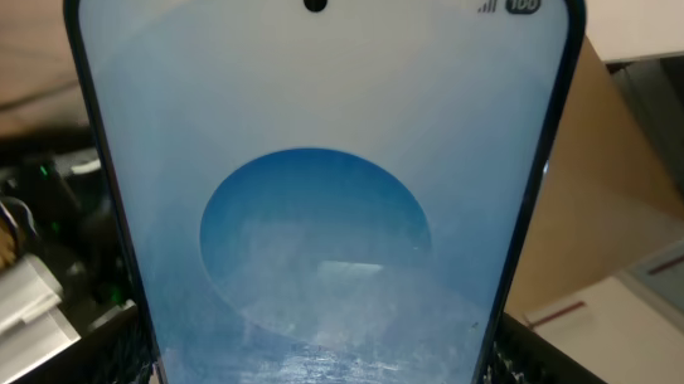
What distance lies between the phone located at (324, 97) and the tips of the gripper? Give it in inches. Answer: 2.2 inches
